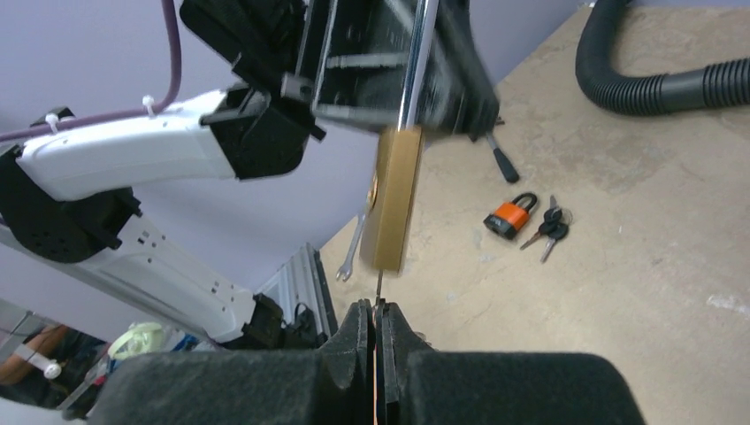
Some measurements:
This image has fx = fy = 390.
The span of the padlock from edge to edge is 3.9 cm.
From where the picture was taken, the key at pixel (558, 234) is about 45.0 cm away.
